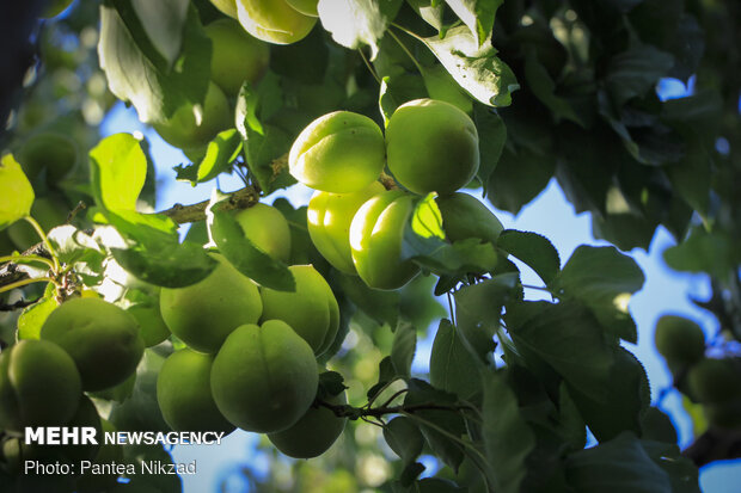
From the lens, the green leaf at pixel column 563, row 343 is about 38.9 cm away.
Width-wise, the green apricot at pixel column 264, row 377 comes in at 4.0 cm.
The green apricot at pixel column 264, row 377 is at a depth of 38.0 cm.
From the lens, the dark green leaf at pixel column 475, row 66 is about 41.8 cm away.
